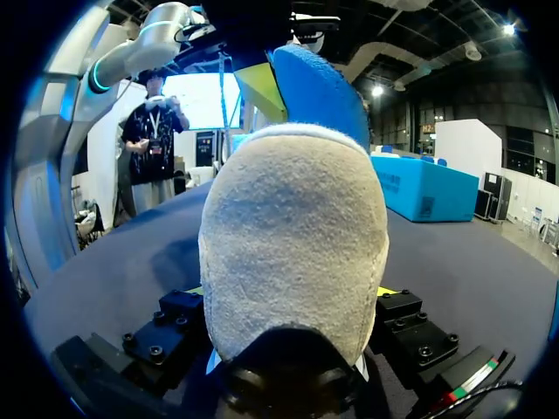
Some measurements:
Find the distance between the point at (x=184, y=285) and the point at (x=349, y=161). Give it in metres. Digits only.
0.18
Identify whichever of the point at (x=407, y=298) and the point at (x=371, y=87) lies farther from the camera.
point at (x=371, y=87)
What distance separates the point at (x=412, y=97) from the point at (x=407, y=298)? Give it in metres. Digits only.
7.54
